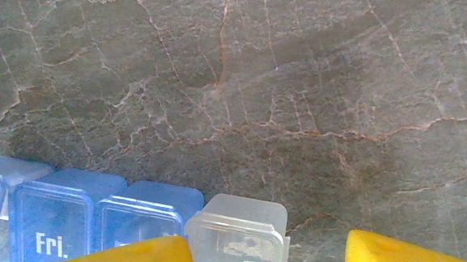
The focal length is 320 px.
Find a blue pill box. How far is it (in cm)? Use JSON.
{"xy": [150, 209], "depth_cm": 9.0}
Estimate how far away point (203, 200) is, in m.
0.11
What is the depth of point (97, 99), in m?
0.11
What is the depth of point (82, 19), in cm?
10.7
